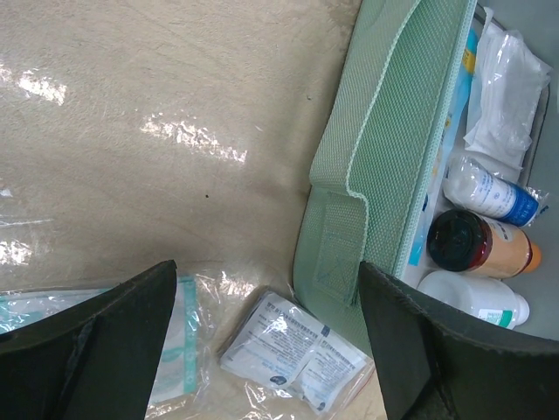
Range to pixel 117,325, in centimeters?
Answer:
About 9.4 centimeters.
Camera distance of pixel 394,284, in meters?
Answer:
About 0.112 meters.
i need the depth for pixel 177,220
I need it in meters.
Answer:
About 0.176 meters.
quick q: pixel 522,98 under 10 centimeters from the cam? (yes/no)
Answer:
No.
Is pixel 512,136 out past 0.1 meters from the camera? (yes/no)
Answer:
Yes.
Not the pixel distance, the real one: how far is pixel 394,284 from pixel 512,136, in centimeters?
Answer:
About 21.3 centimeters.
